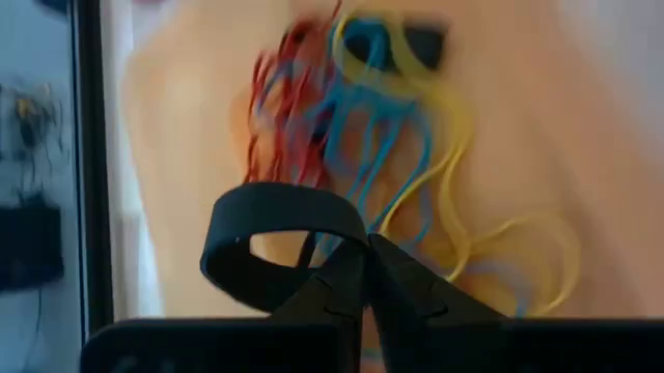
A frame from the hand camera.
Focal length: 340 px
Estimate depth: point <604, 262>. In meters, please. From the lens, point <604, 262> is about 0.131 m away.
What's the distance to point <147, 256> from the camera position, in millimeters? Point <147, 256> sits 275 mm from the camera.
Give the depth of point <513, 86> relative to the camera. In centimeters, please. The camera sees point <513, 86> at a depth of 14.9 cm.
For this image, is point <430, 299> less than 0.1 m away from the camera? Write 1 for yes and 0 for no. 1
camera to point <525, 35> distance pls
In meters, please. The z-distance from the camera to point <525, 35> is 0.149 m.
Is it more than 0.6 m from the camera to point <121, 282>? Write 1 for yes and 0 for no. 0
